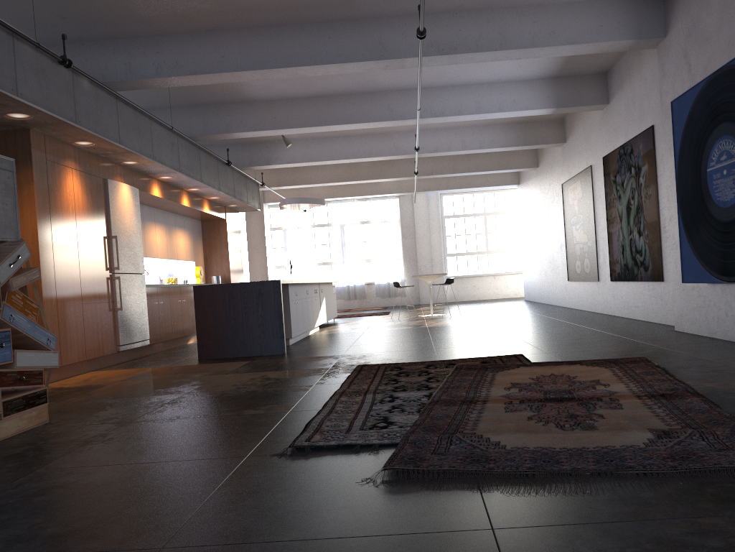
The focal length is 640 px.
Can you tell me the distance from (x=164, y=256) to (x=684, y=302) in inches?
342

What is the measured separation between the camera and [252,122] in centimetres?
1051

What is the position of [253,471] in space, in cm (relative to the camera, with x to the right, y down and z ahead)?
(-66, 84, 295)

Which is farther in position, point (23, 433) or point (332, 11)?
point (332, 11)

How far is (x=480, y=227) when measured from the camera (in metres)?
22.1

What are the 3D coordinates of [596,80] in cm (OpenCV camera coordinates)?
(329, -341, 1033)

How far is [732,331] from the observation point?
6.37m

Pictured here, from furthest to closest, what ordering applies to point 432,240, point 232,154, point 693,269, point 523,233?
point 432,240, point 523,233, point 232,154, point 693,269

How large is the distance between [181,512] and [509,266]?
66.4 ft

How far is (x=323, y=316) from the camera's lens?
12.7 meters

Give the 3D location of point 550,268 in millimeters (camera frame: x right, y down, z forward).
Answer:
(3813, -525, 15578)

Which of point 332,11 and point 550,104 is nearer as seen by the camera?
point 332,11

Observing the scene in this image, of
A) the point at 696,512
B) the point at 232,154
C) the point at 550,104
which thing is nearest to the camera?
the point at 696,512

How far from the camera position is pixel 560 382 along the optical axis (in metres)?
4.59

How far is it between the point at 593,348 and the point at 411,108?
5577 mm

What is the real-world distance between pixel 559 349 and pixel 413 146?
25.3ft

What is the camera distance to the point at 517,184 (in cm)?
1899

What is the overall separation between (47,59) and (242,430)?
466cm

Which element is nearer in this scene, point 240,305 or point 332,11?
point 332,11

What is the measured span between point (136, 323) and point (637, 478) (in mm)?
7784

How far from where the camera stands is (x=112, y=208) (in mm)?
8382

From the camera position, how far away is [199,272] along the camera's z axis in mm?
12728

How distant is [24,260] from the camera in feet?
14.4
